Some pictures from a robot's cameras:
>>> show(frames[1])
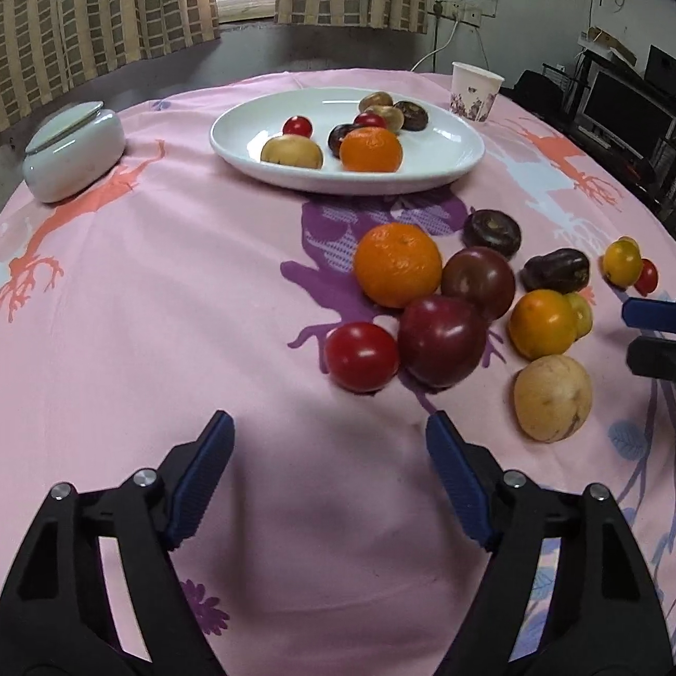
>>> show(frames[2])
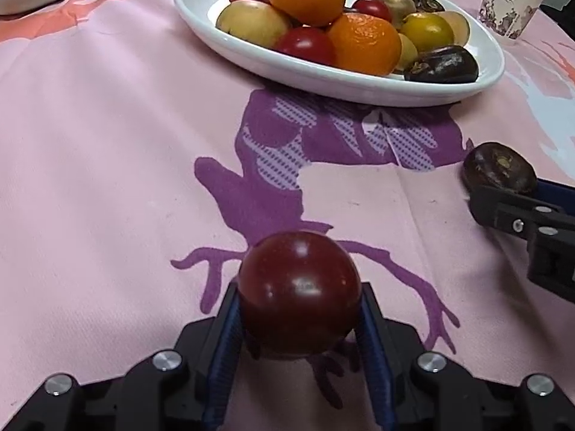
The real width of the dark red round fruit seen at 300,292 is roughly 3.6 cm.
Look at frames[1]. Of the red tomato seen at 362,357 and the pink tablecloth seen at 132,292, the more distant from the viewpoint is the pink tablecloth.
